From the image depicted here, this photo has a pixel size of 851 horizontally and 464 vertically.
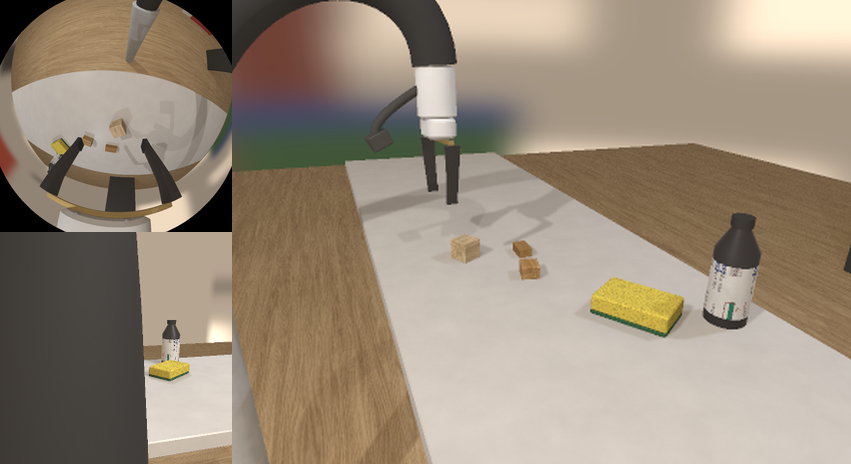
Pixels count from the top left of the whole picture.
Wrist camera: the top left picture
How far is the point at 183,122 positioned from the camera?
217 millimetres

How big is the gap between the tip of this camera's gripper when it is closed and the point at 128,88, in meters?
0.142

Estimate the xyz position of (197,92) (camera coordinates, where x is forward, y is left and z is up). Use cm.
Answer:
(78.2, -141.4, 40.5)

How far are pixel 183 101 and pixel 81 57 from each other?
1.151m

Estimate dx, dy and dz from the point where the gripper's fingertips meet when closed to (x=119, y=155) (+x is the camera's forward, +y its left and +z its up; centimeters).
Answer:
(19.0, -2.0, -12.6)

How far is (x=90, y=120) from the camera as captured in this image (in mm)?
240

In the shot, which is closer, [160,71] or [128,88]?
[128,88]

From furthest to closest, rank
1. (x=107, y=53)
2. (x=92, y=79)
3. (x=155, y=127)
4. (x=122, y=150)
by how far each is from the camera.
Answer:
(x=107, y=53) > (x=122, y=150) > (x=155, y=127) > (x=92, y=79)

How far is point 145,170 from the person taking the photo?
1.177ft

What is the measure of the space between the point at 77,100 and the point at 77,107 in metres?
0.022

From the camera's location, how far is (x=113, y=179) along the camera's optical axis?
1.871m

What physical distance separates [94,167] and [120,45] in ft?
3.967

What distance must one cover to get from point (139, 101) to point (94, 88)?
0.420ft

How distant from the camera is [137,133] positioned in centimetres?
24.7

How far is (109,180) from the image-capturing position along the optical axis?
1834 millimetres

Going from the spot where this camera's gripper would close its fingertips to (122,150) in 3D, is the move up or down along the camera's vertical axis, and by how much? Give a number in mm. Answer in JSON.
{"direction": "down", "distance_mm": 97}

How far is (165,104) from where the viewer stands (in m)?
0.199

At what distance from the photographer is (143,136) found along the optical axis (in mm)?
251

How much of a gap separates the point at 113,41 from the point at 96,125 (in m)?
1.043

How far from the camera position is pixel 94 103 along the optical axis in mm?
216

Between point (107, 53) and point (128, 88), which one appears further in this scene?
point (107, 53)

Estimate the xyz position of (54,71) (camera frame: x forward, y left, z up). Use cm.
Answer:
(84.0, 98.8, 72.2)

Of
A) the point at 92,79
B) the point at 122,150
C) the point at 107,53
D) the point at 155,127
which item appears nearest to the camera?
the point at 92,79

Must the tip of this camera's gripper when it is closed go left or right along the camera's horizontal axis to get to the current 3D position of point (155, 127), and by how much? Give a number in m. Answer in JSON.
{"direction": "right", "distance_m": 0.137}

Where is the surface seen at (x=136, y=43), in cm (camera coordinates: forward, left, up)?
(29.9, -11.4, 41.1)

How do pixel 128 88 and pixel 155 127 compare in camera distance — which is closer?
pixel 128 88

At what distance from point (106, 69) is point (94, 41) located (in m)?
0.466
